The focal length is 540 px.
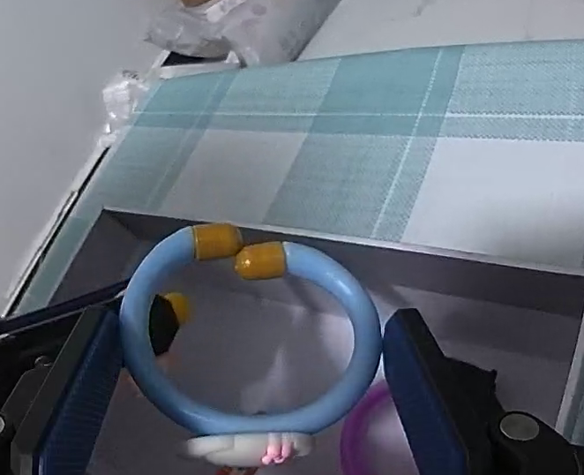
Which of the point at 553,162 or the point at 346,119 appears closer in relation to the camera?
the point at 553,162

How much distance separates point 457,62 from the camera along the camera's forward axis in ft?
0.777

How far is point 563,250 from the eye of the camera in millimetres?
169

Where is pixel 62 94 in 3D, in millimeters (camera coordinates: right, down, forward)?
(-462, -282, 998)

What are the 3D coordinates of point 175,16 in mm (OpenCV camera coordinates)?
(-251, -480, 1100)

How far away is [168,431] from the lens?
8.19 inches

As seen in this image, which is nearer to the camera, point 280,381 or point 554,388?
point 554,388

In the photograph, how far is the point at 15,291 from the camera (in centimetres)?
99.8

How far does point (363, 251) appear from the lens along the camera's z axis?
5.49 inches

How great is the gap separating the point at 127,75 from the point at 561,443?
1121mm

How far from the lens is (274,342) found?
8.01 inches

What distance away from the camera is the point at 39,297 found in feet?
1.017

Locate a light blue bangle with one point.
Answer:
(354,314)

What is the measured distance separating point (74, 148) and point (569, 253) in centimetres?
104.7

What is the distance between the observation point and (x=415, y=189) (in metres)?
0.216

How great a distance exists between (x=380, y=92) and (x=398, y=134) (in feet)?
0.102

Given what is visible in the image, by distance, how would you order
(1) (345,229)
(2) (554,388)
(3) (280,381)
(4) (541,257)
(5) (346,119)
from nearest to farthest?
(2) (554,388) < (4) (541,257) < (3) (280,381) < (1) (345,229) < (5) (346,119)

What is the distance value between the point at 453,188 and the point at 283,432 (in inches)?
5.23

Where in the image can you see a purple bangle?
[361, 471]

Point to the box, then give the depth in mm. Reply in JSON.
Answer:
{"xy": [583, 358], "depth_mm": 94}
